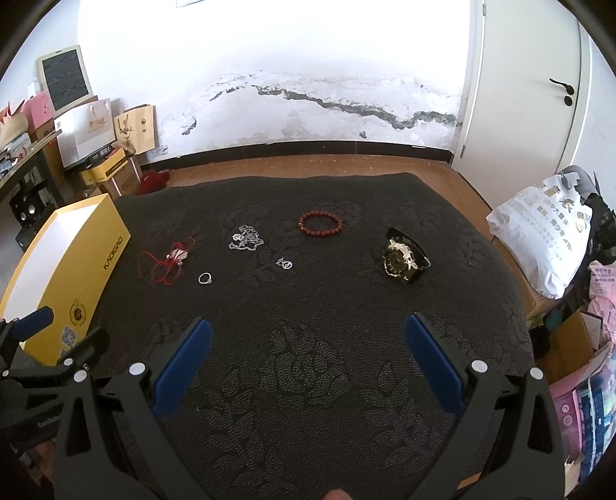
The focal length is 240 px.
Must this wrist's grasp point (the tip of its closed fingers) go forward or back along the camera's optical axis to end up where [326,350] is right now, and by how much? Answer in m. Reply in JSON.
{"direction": "forward", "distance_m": 0.116}

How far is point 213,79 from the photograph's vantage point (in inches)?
44.65

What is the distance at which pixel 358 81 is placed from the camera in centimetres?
121.9

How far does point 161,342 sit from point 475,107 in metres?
1.950

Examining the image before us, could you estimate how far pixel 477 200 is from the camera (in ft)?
4.142

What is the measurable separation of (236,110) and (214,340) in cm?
154.6

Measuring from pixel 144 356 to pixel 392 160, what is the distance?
69.34 inches

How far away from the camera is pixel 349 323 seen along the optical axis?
267mm

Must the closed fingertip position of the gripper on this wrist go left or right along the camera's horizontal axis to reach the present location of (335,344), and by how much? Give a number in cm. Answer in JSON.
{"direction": "right", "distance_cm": 2.9}

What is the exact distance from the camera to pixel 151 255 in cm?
34.6

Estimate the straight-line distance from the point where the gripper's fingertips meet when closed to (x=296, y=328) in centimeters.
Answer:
14.6

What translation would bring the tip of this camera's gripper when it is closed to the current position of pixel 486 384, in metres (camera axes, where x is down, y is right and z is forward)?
(0.009, 0.059, -0.076)

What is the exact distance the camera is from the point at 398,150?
5.129ft

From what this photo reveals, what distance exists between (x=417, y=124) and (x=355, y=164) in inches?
23.67

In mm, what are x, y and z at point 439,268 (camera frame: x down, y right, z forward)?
(25, 198, 319)

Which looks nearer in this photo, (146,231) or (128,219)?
(146,231)

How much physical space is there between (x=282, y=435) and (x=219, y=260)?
0.832 ft

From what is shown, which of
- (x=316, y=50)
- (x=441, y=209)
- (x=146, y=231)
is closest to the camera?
(x=146, y=231)

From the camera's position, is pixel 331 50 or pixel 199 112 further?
pixel 199 112

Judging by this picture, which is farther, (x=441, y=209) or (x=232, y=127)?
(x=232, y=127)

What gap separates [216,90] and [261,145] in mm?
528

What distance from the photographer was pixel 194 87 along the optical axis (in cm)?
114.8

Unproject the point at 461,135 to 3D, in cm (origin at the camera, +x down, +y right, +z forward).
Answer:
(-88.7, 115.0, 135.0)

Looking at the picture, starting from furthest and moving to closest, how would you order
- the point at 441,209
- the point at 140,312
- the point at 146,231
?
the point at 441,209 → the point at 146,231 → the point at 140,312

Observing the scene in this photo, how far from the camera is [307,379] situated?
0.222 meters

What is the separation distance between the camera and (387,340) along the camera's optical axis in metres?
0.250

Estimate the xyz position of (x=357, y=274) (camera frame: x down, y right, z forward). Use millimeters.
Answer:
(31, 67, 317)
